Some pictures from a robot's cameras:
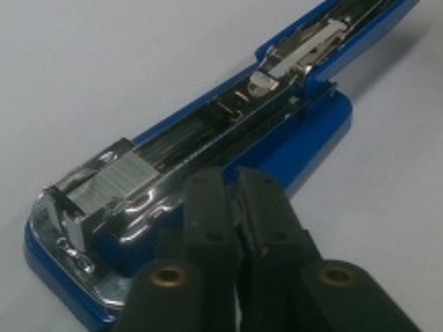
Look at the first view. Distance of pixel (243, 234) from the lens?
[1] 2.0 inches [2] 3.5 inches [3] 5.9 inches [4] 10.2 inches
[2] 3.5 inches
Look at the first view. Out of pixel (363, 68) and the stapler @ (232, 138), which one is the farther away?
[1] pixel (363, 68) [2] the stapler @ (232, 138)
[1] pixel (363, 68)
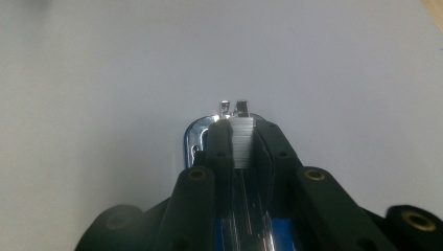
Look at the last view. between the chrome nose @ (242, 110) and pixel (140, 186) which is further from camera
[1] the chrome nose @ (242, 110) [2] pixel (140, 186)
[2] pixel (140, 186)
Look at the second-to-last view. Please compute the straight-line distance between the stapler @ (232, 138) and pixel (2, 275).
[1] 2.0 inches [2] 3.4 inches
[2] 3.4 inches
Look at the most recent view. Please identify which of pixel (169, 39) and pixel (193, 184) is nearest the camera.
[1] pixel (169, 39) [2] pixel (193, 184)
[2] pixel (193, 184)
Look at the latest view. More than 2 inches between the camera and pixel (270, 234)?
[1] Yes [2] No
[1] Yes
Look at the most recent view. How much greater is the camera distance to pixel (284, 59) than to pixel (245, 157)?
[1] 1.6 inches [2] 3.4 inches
[2] 3.4 inches
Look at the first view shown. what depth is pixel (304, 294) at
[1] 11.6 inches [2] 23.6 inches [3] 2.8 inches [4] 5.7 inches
[3] 2.8 inches
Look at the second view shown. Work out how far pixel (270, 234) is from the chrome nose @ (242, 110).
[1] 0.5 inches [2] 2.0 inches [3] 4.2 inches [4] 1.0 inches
[2] 2.0 inches
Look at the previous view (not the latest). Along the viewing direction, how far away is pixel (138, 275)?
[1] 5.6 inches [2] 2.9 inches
[2] 2.9 inches
